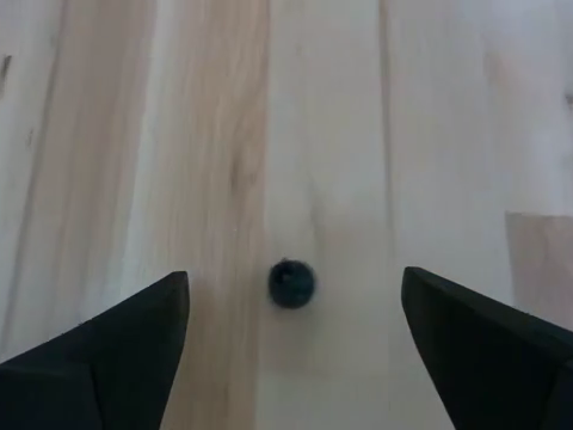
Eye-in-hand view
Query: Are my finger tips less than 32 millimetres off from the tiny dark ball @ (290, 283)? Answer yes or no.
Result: Yes.
